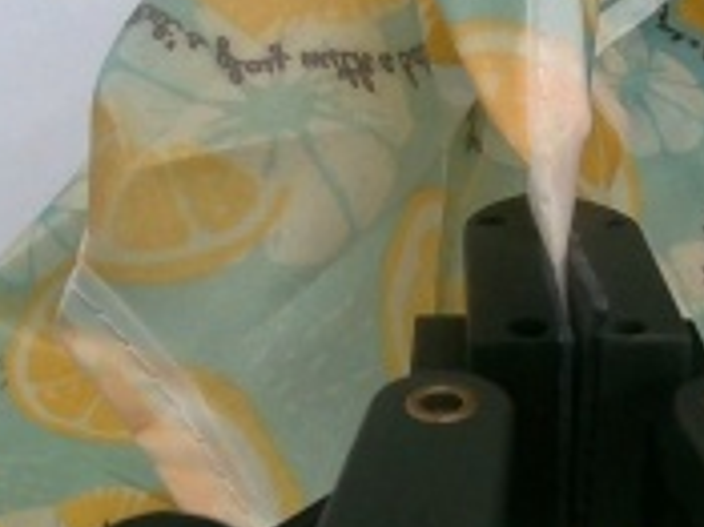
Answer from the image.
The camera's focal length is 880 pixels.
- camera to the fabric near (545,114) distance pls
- 108 millimetres
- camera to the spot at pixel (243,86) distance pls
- 171 millimetres
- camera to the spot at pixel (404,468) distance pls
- 69 millimetres
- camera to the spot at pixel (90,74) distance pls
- 312 millimetres
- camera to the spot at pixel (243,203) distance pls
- 169 millimetres
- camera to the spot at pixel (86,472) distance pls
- 197 millimetres
